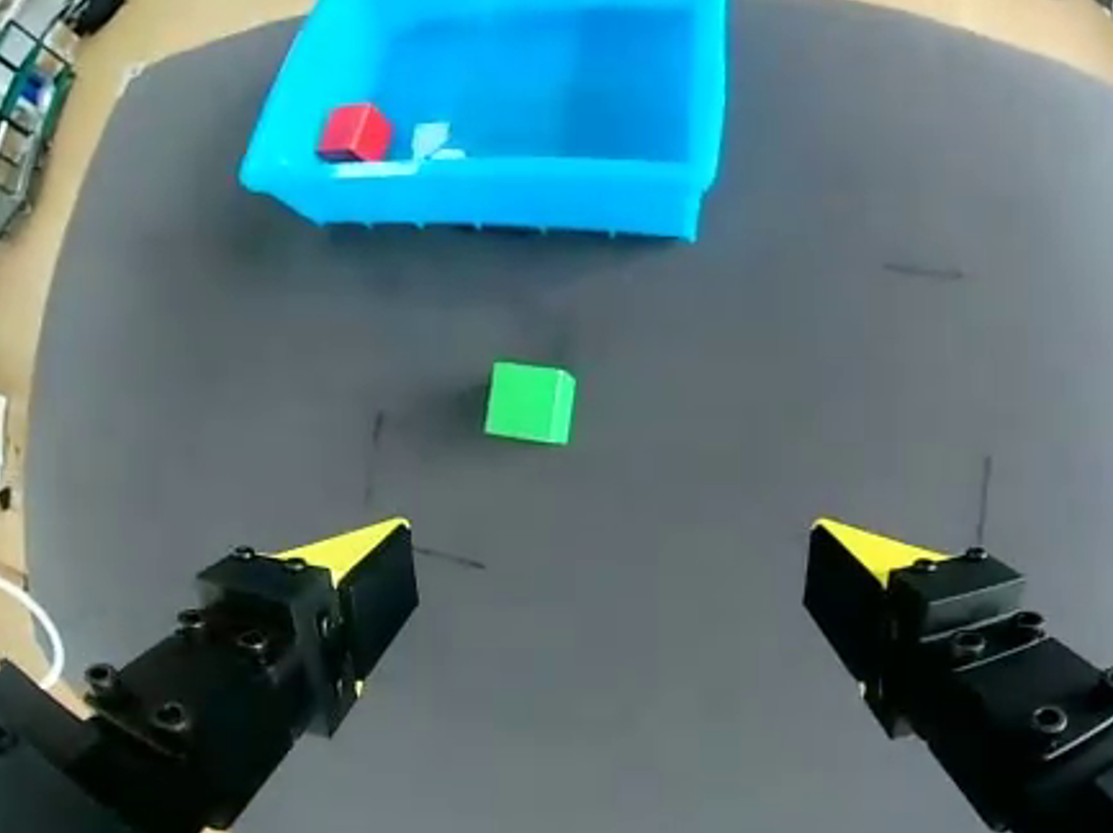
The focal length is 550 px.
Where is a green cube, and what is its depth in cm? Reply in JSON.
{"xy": [533, 402], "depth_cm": 21.7}
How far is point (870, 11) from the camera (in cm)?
27.1
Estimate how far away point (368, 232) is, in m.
0.272
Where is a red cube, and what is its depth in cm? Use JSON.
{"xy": [353, 129], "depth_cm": 25.2}
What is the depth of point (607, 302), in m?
0.252
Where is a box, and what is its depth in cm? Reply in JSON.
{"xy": [492, 204], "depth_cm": 23.1}
